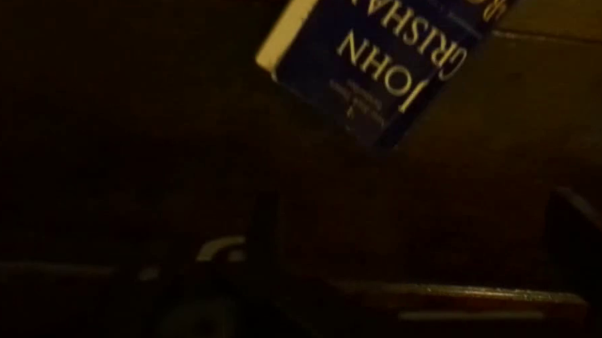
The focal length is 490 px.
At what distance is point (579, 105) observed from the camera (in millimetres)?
325

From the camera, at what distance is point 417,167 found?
35.3 centimetres

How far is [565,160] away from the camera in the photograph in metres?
0.350

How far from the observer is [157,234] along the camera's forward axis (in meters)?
0.385

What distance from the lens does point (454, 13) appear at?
25.1cm

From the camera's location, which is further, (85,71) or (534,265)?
(534,265)

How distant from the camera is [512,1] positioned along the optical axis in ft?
0.814

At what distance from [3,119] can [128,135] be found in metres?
0.080

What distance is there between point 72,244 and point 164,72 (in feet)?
0.550

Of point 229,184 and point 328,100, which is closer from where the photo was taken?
point 328,100

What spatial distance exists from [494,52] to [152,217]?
10.58 inches

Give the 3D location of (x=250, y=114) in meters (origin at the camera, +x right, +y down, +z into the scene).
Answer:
(-0.034, -0.037, 0.329)

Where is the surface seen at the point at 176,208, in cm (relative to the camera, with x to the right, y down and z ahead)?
(-9.2, 2.9, 37.2)

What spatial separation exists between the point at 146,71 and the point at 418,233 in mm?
233

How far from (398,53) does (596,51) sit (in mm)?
142

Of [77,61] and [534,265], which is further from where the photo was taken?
[534,265]

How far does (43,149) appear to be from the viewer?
0.343 meters

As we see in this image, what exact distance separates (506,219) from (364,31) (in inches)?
8.14

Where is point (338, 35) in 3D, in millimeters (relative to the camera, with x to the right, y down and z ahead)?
(21, -74, 266)

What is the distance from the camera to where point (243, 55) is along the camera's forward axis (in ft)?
1.003

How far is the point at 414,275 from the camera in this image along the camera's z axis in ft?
1.352

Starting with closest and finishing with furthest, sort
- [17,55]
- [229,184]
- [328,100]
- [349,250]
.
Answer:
[328,100] < [17,55] < [229,184] < [349,250]

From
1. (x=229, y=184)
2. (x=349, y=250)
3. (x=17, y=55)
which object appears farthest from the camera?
(x=349, y=250)
